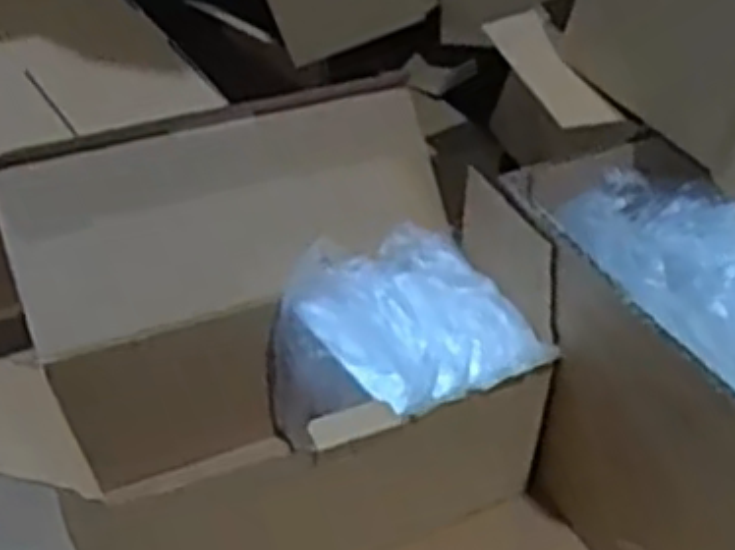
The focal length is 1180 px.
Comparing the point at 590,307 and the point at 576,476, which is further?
the point at 576,476

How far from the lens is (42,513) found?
0.544 meters

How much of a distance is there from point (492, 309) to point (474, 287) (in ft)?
0.044

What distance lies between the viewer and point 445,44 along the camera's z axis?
0.710m

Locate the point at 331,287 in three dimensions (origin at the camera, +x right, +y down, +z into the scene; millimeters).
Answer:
(-17, 6, 550)

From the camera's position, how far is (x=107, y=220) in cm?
53.9

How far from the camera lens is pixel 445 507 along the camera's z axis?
1.868 feet

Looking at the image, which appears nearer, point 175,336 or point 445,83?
point 175,336

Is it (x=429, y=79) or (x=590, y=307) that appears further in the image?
(x=429, y=79)

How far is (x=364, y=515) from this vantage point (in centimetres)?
55.0

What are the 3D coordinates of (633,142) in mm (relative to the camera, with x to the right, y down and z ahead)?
(130, -65, 579)

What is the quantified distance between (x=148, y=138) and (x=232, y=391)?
13.6cm

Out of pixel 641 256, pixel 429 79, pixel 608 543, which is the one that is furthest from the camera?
pixel 429 79

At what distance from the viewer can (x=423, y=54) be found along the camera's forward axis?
0.697m

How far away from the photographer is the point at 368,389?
0.526m

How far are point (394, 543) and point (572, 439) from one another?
10.0cm

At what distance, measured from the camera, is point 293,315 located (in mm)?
547

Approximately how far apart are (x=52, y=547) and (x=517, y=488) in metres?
0.227

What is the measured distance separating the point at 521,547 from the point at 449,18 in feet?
1.042

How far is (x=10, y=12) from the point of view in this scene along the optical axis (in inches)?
29.08

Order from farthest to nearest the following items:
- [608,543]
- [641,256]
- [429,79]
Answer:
[429,79] → [608,543] → [641,256]

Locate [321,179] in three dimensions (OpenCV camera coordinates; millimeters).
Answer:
(-22, -46, 577)

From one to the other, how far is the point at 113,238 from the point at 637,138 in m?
0.256
